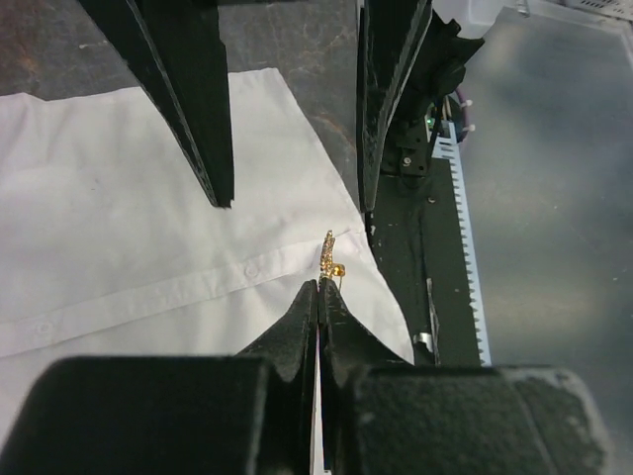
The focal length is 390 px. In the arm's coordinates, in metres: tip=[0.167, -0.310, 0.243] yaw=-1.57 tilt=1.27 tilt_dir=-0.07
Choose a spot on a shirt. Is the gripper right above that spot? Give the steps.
Shirt: pixel (119, 228)
Going straight down, the gripper lands at: (268, 350)
Error right in the picture ≈ -0.146 m
Error up in the picture ≈ 0.107 m
Picture right, in the arm's axes = (cos(yaw), sin(yaw)) = (cos(-1.57), sin(-1.57)) = (0.001, -1.000)
Picture up, in the arm's axes = (-sin(yaw), cos(yaw)) = (1.000, 0.001)
Move = error right * picture right + error up * picture up = -0.146 * (0.001, -1.000) + 0.107 * (1.000, 0.001) = (0.107, 0.146) m
Target = tip + move = (0.167, -0.310) + (0.107, 0.146) = (0.274, -0.164) m
Length of the move = sqrt(0.107^2 + 0.146^2) = 0.181 m
Lined up (within 0.02 m)? 0.181 >= 0.02, so no
